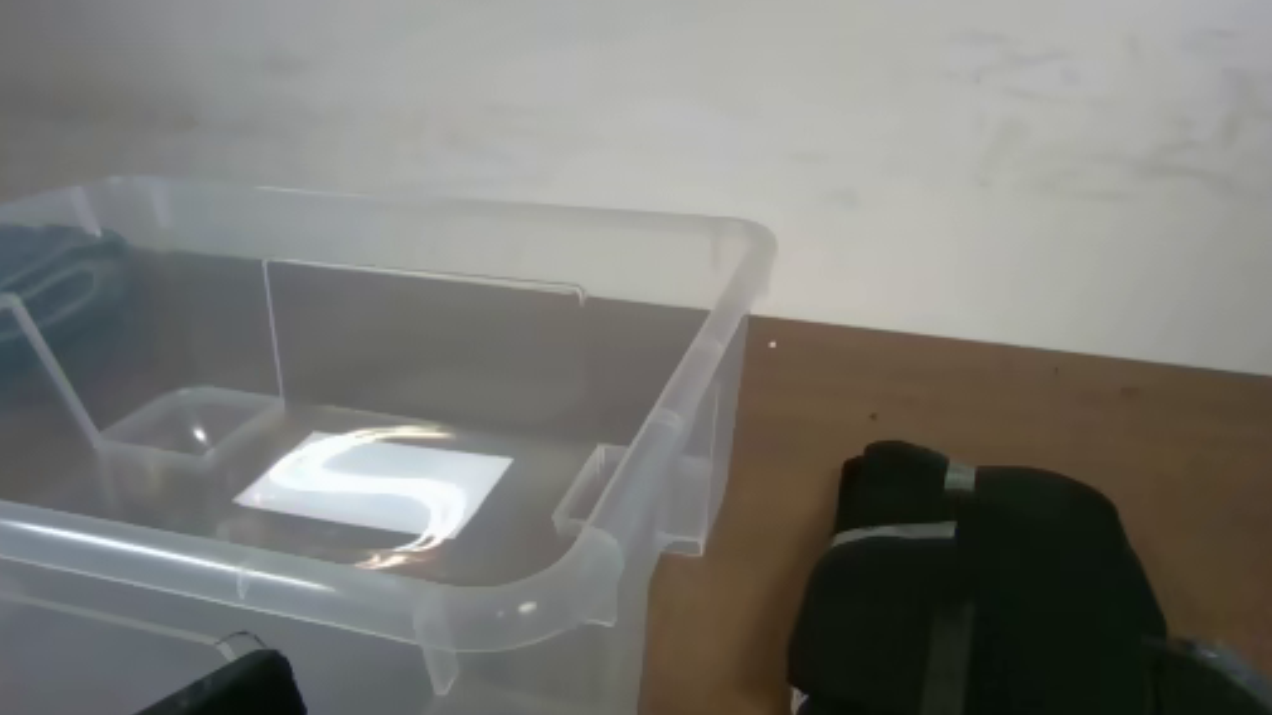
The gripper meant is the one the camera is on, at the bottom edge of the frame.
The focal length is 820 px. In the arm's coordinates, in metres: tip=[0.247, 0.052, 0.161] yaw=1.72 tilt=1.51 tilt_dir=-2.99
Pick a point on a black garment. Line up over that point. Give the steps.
Black garment: pixel (981, 613)
Where the gripper would land: below the picture
Gap right in the picture ≈ 0.101 m
Gap up in the picture ≈ 0.147 m
Picture right, in the arm's axes = (cos(yaw), sin(yaw)) = (cos(1.72), sin(1.72)) = (-0.149, 0.989)
Picture up, in the arm's axes = (-sin(yaw), cos(yaw)) = (-0.989, -0.149)
Move = gap right · picture right + gap up · picture up = 0.101 · (-0.149, 0.989) + 0.147 · (-0.989, -0.149) = (-0.160, 0.078) m
New position = tip + move = (0.247, 0.052) + (-0.160, 0.078) = (0.087, 0.130) m
Length of the move = √((-0.160)² + 0.078²) = 0.178 m
Lined up already (within 0.02 m)? 0.178 ≥ 0.02, so no
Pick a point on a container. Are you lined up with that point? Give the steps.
Container: pixel (313, 424)
Where the gripper would land: below the picture
Gap right in the picture ≈ -0.220 m
Gap up in the picture ≈ 0.344 m
Picture right, in the arm's axes = (cos(yaw), sin(yaw)) = (cos(1.72), sin(1.72)) = (-0.149, 0.989)
Picture up, in the arm's axes = (-sin(yaw), cos(yaw)) = (-0.989, -0.149)
Move = gap right · picture right + gap up · picture up = -0.220 · (-0.149, 0.989) + 0.344 · (-0.989, -0.149) = (-0.307, -0.269) m
New position = tip + move = (0.247, 0.052) + (-0.307, -0.269) = (-0.060, -0.217) m
Length of the move = √((-0.307)² + (-0.269)²) = 0.408 m
Lined up (within 0.02 m)? 0.408 ≥ 0.02, so no
